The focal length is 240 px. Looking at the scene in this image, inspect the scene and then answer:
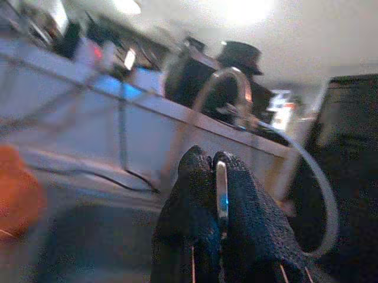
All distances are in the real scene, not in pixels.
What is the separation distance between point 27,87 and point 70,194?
0.714ft

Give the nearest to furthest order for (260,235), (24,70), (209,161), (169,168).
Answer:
(260,235), (209,161), (24,70), (169,168)

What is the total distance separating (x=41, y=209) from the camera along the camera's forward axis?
0.364 meters

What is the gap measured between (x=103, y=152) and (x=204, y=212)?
0.509 m

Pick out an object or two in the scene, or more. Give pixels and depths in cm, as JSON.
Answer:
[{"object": "thin silver utensil", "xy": [222, 190], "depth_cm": 6.8}]

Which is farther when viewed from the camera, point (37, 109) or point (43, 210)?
point (37, 109)

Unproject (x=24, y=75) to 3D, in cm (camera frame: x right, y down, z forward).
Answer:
(-30.7, -12.0, 43.7)

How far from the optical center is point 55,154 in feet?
1.626

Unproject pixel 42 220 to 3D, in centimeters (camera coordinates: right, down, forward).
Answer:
(-21.8, 11.7, 34.8)

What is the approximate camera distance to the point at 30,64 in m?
0.435

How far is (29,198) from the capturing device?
1.214 feet

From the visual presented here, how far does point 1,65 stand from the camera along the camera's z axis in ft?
1.385

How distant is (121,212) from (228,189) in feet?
1.498

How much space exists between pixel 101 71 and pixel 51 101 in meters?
0.115

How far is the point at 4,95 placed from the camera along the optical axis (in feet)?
1.421

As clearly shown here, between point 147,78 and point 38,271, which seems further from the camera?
point 147,78

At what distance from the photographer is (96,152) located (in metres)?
0.525

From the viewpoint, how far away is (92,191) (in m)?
0.488
